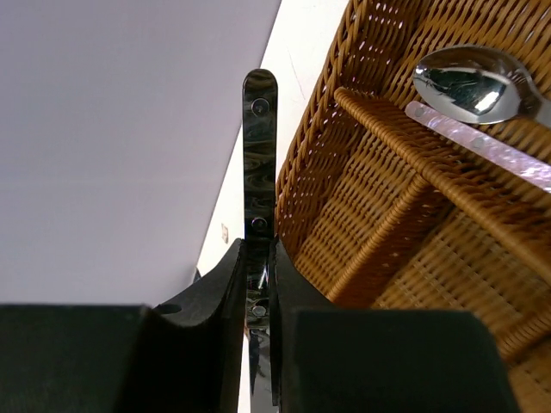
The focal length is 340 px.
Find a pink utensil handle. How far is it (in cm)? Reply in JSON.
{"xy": [535, 171], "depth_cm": 17.3}
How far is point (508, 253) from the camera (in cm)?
19.9
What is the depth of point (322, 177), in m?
0.298
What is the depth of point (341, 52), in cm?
21.9
